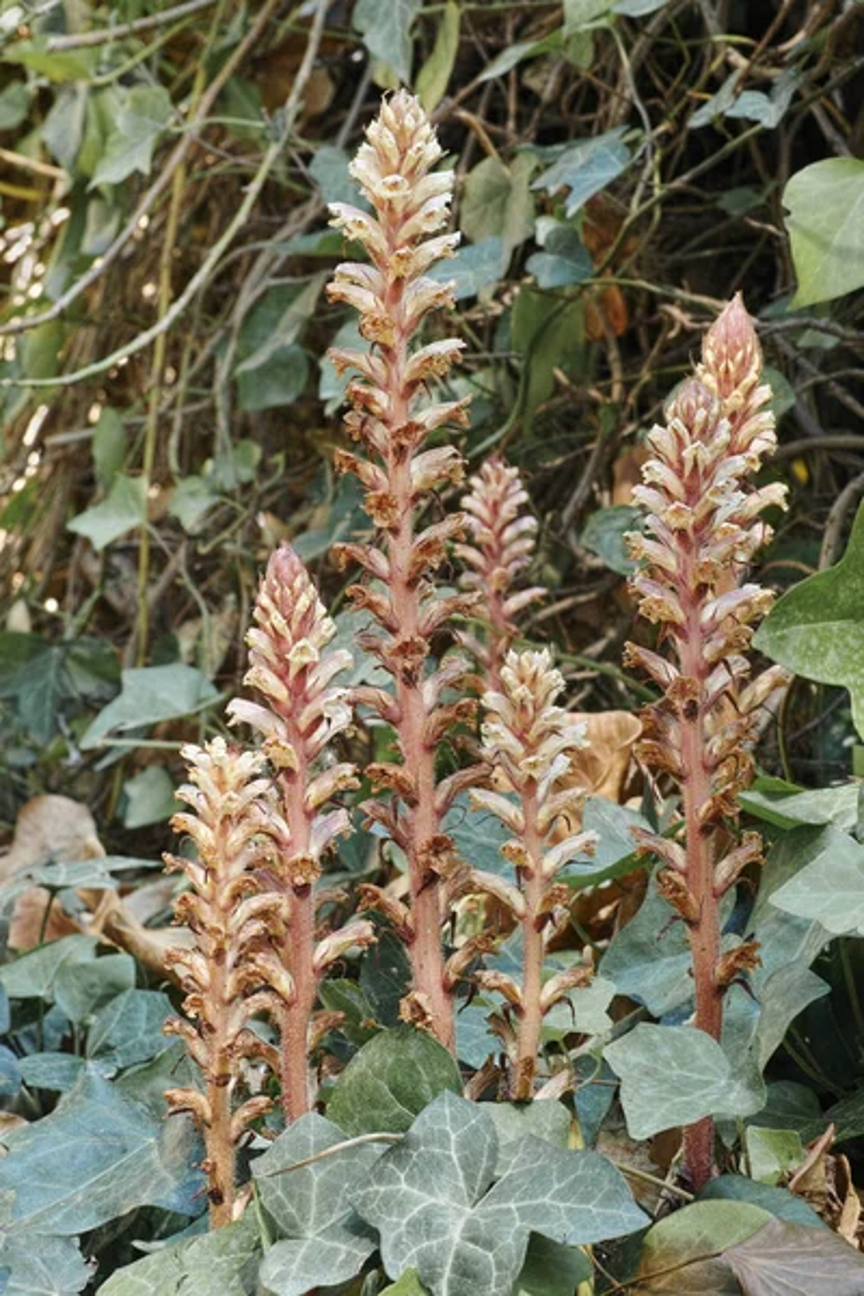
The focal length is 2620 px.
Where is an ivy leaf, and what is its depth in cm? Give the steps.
Pixel: (687, 1085)
Endpoints: (608, 1061), (759, 1104)
Span in the image = sqrt((759 - 608)**2 + (1104 - 1061)**2) = 157 px
Real span ~ 5.2 cm
Distance = focal length * real span / span in the image = 2620 * 5.2 / 157 = 86.8 cm
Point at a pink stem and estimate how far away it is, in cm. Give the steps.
Pixel: (411, 703)
Endpoints: (392, 236), (450, 1046)
Span in the image = sqrt((450 - 392)**2 + (1046 - 236)**2) = 812 px
Real span ~ 27.2 cm
Distance = focal length * real span / span in the image = 2620 * 27.2 / 812 = 87.8 cm
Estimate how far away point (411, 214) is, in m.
0.900
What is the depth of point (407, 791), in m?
0.871
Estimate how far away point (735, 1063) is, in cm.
88.4
